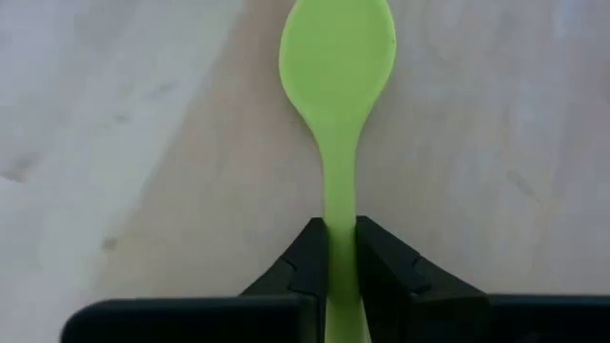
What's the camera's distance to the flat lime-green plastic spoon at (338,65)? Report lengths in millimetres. about 115 mm
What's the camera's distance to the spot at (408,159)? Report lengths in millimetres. about 118 mm
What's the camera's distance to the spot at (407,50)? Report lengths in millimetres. about 130 mm
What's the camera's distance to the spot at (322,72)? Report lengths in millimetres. about 116 mm
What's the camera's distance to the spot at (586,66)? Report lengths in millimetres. about 126 mm
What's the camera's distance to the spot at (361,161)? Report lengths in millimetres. about 118 mm
